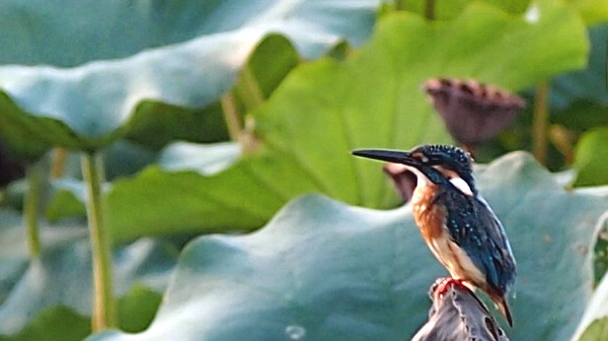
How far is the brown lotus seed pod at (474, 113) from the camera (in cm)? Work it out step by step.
Edge pixels: (432, 104), (525, 104)
Actual span ≈ 6.0 cm
Span in the image = 525 - 432 = 93 px
Focal length ≈ 12810 px
Distance = focal length * actual span / span in the image = 12810 * 6.0 / 93 = 826.5 cm
